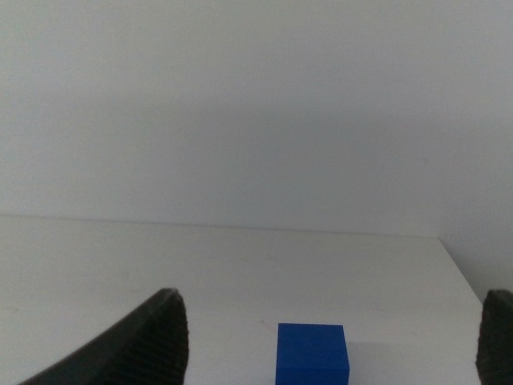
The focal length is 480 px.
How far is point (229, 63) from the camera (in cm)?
60.3
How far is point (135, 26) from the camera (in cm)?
58.5
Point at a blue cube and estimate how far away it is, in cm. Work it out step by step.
Location: (312, 364)
Opposite edges: (277, 353), (346, 353)
Apparent size = 346 - 277 = 69 px
Physical size ≈ 4.9 cm
Depth = focal length × physical size / apparent size = 480 × 4.9 / 69 = 34.1 cm
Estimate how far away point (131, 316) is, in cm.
9.9
